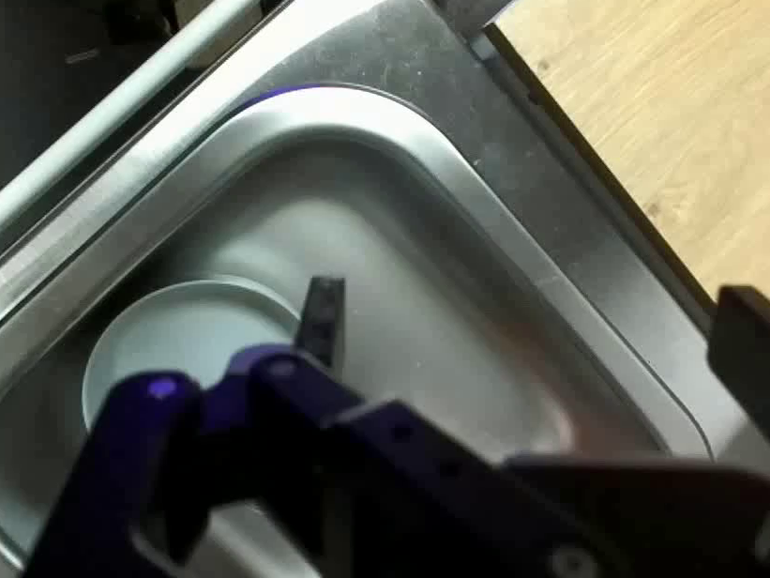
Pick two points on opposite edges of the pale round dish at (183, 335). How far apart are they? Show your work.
Real size: about 15.8 cm
Edges: (84, 372), (284, 301)
Size in pixels = sqrt((284 - 84)^2 + (372 - 301)^2) = 212 px
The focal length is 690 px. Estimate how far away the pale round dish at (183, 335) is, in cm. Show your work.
Depth = focal length * real size / size in pixels = 690 * 15.8 / 212 = 51.4 cm
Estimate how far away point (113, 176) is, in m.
0.441
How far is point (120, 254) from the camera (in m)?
0.432
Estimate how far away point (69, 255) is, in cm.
43.7
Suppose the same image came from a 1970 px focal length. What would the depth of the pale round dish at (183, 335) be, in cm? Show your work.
Depth = focal length * real size / size in pixels = 1970 * 15.8 / 212 = 146.8 cm
